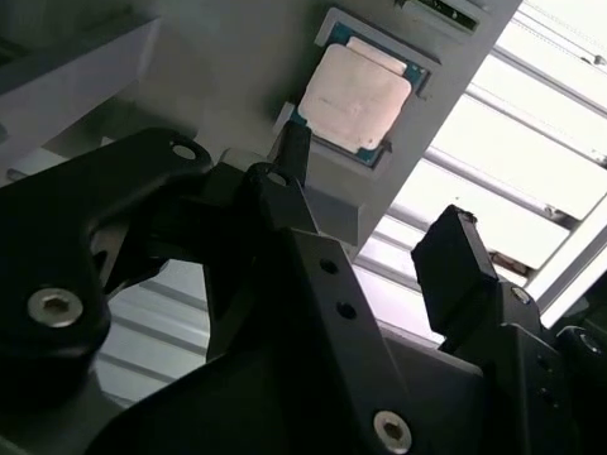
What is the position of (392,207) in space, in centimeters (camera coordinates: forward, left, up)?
(28.1, -5.1, 1.1)

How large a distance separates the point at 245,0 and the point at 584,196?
0.206 m

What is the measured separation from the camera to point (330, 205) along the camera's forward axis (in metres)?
0.265

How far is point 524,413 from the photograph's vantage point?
0.247 feet

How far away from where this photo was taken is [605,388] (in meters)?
0.095

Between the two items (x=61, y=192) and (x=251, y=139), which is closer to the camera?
(x=61, y=192)

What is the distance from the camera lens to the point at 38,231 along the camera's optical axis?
0.074 meters

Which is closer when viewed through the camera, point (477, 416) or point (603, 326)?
point (477, 416)

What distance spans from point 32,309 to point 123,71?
0.596ft

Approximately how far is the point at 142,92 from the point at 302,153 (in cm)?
15.2

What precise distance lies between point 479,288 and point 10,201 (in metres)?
0.101

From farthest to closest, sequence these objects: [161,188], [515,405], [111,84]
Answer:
[111,84] → [161,188] → [515,405]

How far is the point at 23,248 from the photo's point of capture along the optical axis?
0.070 meters

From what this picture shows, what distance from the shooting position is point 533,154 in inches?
10.12

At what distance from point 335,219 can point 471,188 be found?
0.079 meters

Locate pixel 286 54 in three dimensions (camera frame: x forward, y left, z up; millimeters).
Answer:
(235, 8, 82)

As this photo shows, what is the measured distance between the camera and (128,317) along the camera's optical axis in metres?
0.345

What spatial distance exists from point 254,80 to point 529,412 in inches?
8.01

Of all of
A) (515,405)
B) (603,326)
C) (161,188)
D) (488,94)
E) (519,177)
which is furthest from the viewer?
(603,326)

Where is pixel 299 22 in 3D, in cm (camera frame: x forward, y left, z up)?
(22.6, 0.2, 9.4)

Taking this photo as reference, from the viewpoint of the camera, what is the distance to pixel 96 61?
18.9 centimetres

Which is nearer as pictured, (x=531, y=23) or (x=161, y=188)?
(x=161, y=188)

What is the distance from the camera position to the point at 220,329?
0.103 metres
